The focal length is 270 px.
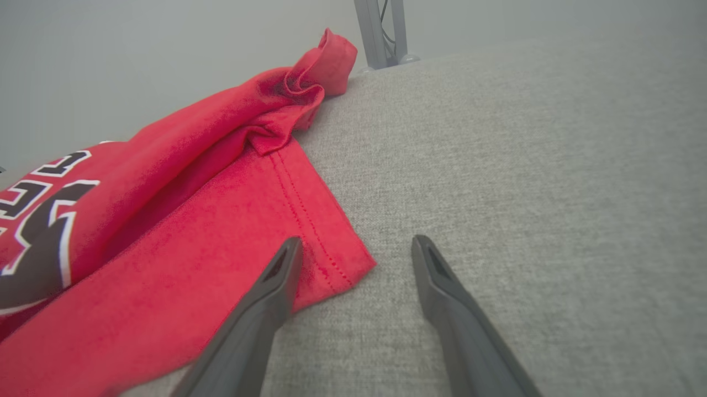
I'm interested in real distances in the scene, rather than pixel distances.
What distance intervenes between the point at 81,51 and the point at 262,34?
0.336m

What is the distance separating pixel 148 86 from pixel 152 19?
0.439ft

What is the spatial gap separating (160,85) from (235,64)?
0.163 metres

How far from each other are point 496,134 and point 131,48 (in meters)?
0.614

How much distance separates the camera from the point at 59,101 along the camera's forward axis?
536mm

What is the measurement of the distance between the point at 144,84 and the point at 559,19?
728mm

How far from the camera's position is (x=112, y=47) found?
45.4cm

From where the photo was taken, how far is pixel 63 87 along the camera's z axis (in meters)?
0.511

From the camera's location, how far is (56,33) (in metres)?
0.431

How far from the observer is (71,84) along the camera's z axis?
19.97 inches

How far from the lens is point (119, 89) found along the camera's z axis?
51.7 centimetres

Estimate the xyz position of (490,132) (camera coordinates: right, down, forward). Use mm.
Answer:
(69, -44, 135)

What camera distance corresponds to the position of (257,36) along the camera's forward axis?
0.439 m

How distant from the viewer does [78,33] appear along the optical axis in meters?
0.434

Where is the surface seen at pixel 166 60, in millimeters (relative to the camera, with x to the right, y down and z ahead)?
(-331, -284, 472)

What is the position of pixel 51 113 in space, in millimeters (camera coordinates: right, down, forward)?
(-659, -233, 560)

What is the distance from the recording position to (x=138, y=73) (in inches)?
19.33

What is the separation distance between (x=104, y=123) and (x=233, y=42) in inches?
15.08
